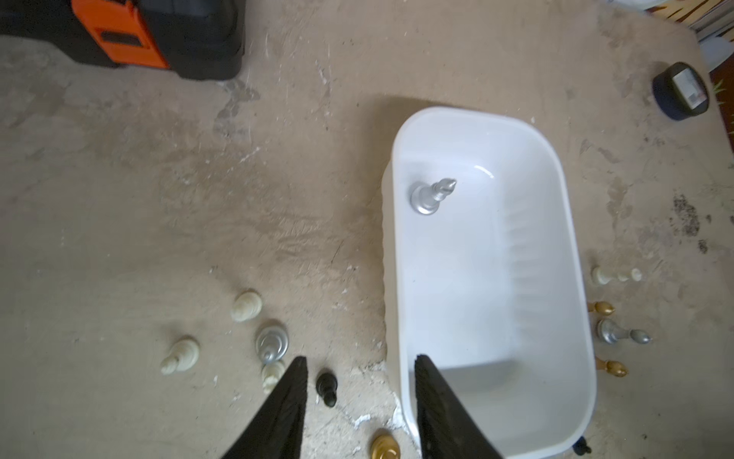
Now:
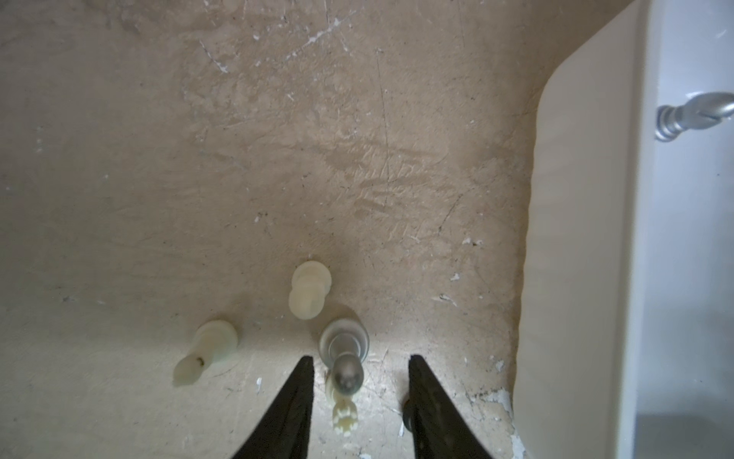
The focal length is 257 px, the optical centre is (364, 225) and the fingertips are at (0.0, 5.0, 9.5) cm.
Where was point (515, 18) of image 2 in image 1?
[366, 136]
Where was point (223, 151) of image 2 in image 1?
[187, 231]
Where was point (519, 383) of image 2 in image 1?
[388, 354]
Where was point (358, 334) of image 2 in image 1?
[280, 334]
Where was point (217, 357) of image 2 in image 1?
[186, 361]
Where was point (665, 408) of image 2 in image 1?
[488, 358]
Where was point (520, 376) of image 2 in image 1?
[389, 350]
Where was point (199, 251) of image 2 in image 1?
[172, 296]
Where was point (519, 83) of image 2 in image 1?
[373, 171]
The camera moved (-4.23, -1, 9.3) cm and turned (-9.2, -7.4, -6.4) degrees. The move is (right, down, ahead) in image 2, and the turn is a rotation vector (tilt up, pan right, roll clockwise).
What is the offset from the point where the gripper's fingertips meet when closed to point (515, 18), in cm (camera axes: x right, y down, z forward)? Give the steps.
Match in image 1: (366, 136)
Lens distortion: small
With the camera's turn undone = (366, 136) rotated by (9.2, 7.4, 6.4) degrees = (414, 88)
Disparity in x = 414 - 515 = -101 px
Pixels from centre = 414 - 364 = 50 px
Depth = (focal length * move right - pixels from centre * move ahead) / disparity = (257 * (-4.23) - 50 * 9.3) / (-101) = (-1087.11 - 465) / (-101) = -1552.11 / (-101) = 15.4 cm
Right of the camera ~ 9.1 cm
Down from the camera ~ -11.6 cm
Offset = (right, down, depth) - fingertips = (9.1, -11.6, 15.4) - (0.0, 5.0, 9.5) = (9.1, -16.6, 5.9) cm
Is that point where the fingertips would close? no
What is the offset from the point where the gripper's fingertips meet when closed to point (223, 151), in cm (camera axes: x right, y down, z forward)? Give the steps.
Match in image 1: (187, 231)
Lens distortion: small, but non-square pixels can throw off triangulation
Depth ~ 12.9 cm
Right of the camera ~ -7.0 cm
Down from the camera ~ -3.5 cm
Offset = (right, down, depth) - fingertips = (-7.0, -3.5, 12.9) - (0.0, 5.0, 9.5) = (-7.0, -8.5, 3.4) cm
Is that point where the fingertips would close? no
